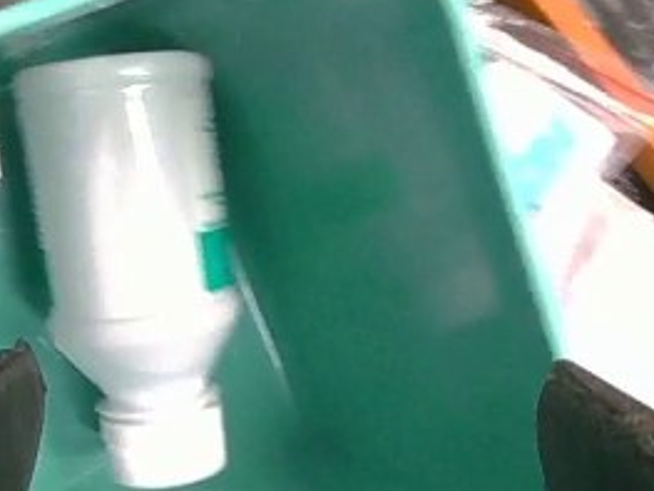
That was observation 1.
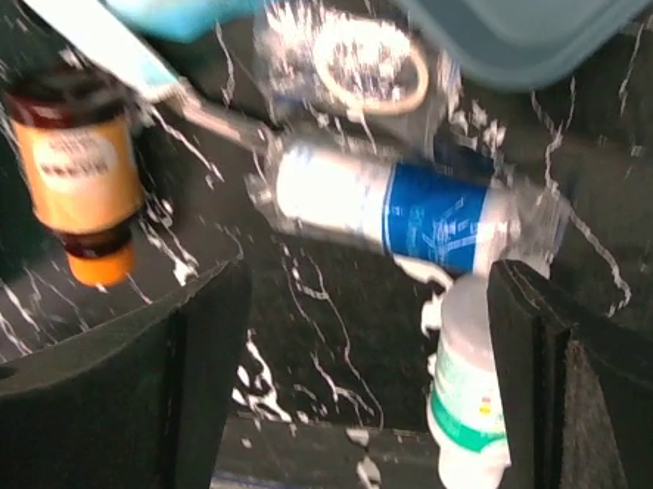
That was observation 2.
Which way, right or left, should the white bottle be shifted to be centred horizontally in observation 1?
right

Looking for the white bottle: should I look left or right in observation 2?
right

